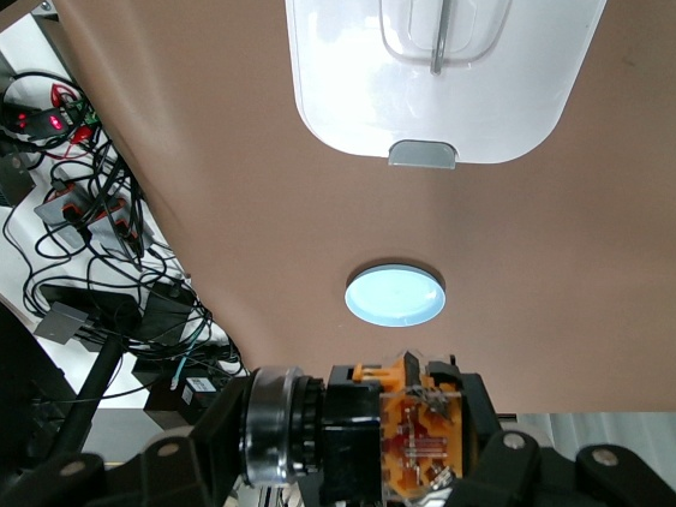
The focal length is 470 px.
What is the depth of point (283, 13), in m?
0.503
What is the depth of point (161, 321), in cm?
94.4
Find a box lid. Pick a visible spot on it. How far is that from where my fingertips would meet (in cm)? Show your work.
Where the fingertips would meet: pixel (355, 392), depth: about 16.4 cm
Box lid: pixel (359, 52), depth: about 37.6 cm
Forward = object depth - fingertip depth = 37.6 - 16.4 = 21.2 cm
Right of the fingertips: about -1.0 cm
Down from the fingertips: about -19.8 cm
Distance = sqrt(forward^2 + right^2 + down^2) = sqrt(21.2^2 + (-1.0)^2 + (-19.8)^2) = 29.0 cm
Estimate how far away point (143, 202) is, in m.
0.734
